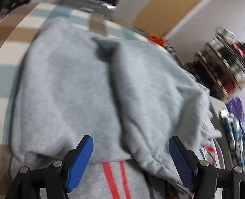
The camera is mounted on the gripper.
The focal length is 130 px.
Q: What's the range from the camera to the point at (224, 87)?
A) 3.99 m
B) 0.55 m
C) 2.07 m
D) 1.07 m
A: D)
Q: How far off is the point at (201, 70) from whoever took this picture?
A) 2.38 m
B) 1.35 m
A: B)
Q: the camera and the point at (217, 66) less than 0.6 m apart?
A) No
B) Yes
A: A)
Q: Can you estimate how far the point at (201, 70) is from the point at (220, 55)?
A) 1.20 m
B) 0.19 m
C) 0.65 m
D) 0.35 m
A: D)
